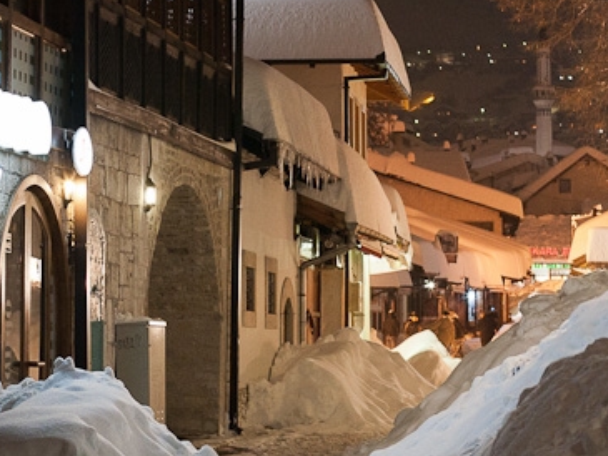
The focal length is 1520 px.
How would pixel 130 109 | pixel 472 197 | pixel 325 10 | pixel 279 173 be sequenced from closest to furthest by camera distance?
pixel 130 109 < pixel 279 173 < pixel 325 10 < pixel 472 197

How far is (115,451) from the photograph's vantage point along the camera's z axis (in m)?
11.3

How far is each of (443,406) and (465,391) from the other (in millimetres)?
466

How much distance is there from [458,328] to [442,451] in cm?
4831

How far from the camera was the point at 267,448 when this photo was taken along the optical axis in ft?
67.2

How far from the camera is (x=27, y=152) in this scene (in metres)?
15.5

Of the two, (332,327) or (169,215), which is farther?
(332,327)

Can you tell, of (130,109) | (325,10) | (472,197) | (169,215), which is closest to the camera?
(130,109)

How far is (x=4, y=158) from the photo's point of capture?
1518 cm

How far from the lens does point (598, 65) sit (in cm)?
3137

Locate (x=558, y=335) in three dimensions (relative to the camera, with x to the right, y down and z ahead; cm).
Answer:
(247, 105, 1528)

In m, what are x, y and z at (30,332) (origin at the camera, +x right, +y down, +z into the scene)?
(-2.94, 1.13, 16.18)

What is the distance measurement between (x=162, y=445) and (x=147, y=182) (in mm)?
7785

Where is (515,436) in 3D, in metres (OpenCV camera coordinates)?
(1.26, 1.26, 9.42)

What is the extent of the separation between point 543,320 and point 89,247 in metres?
5.39

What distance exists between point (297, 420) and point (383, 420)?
4.47 feet

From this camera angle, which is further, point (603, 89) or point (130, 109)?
point (603, 89)

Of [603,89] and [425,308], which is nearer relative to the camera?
[603,89]

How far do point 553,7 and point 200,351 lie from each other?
39.5ft

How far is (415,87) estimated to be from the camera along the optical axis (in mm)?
50057

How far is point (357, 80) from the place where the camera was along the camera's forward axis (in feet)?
114

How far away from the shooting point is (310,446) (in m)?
20.8

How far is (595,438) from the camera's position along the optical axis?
7.76 m
